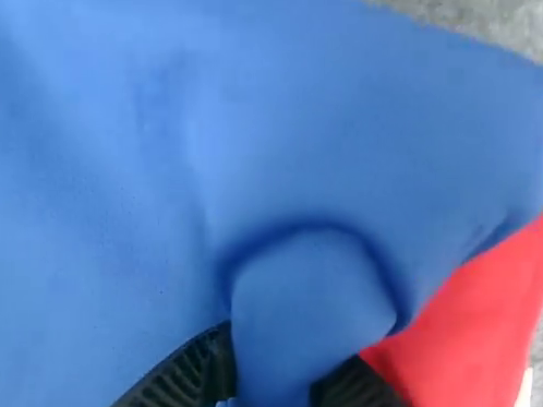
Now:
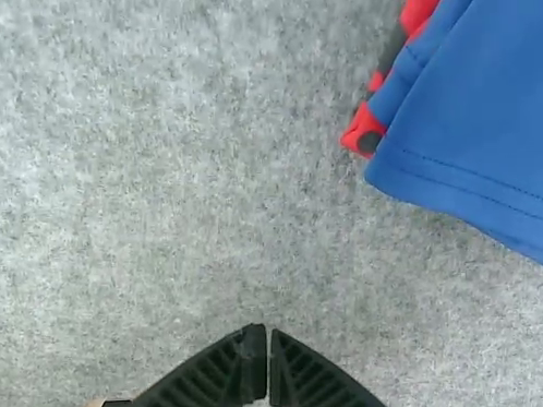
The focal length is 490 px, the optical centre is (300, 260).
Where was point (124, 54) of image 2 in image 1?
out of view
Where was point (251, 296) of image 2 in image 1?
out of view
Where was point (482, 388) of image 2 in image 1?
out of view
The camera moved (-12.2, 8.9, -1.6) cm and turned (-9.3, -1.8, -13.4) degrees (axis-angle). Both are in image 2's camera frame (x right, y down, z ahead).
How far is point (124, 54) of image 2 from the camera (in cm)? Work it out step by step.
In image 1: out of view, so can't triangulate
Depth by eye ≈ 19.5 cm
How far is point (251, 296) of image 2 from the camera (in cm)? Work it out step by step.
In image 1: out of view, so can't triangulate
Depth by eye ≈ 23.0 cm
